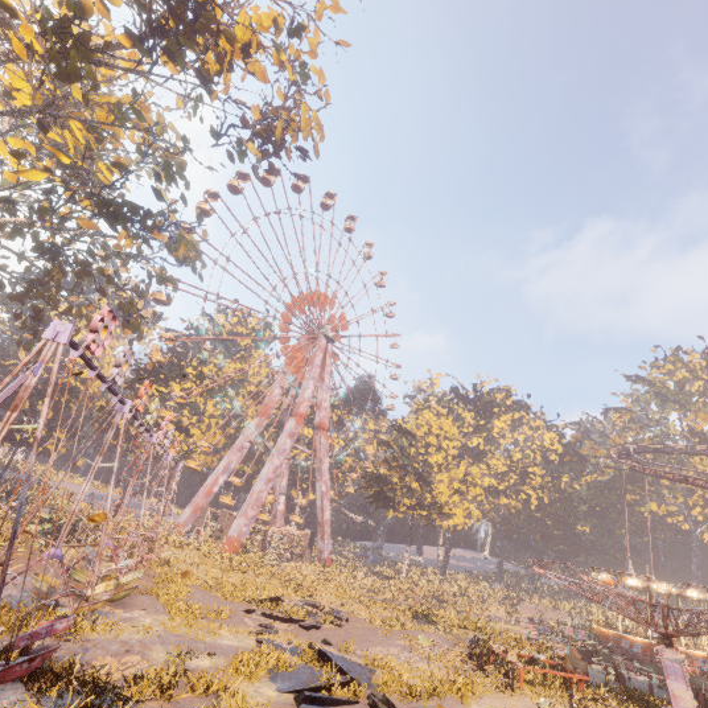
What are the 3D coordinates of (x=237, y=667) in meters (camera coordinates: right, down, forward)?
(-3.01, 8.18, 11.14)

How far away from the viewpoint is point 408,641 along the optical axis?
57.4ft

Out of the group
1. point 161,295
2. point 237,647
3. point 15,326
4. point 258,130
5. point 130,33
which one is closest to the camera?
point 237,647

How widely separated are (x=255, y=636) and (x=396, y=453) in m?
36.4

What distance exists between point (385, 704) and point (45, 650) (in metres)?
7.62

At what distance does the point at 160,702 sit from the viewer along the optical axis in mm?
8400

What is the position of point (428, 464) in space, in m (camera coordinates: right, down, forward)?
(9.72, 14.26, 53.79)

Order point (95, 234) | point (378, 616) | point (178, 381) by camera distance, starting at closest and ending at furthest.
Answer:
1. point (95, 234)
2. point (378, 616)
3. point (178, 381)

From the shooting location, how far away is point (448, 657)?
15875 mm

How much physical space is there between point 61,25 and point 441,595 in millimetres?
51575

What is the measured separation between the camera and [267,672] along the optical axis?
444 inches

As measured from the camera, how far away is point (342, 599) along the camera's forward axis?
26.9 metres

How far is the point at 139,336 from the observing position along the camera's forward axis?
3101 cm

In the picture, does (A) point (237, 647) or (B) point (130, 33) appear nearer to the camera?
(A) point (237, 647)

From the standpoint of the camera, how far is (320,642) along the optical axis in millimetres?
15751

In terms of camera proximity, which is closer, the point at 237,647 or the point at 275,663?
the point at 275,663

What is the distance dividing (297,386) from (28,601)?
140 feet

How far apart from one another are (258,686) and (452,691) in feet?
17.2

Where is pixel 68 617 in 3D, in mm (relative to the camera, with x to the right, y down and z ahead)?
(-5656, 5256, 8710)

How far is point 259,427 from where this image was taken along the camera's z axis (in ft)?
162

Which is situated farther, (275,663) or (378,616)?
(378,616)

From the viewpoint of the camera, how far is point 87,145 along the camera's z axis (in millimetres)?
26071

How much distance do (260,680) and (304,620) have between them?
9.09 metres
